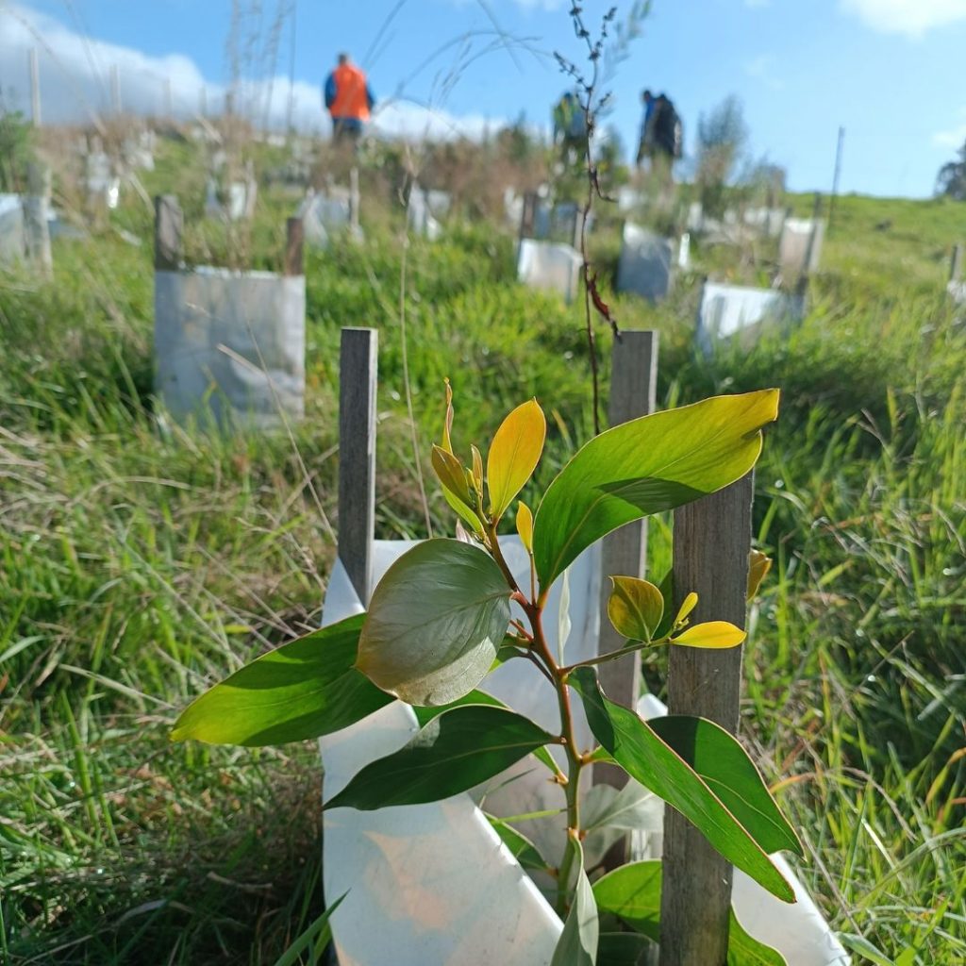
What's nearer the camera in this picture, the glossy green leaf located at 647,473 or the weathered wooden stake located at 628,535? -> The glossy green leaf.
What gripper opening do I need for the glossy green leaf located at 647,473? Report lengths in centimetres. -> Approx. 4.1 cm.
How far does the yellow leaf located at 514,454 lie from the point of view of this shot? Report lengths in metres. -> Approx. 0.576 m.
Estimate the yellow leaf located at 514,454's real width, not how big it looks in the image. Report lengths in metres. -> Approx. 0.021 m.
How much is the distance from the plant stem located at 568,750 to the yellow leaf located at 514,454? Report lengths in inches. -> Approx. 6.2 in.
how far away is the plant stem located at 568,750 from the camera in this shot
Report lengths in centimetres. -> Approx. 64.6 cm.
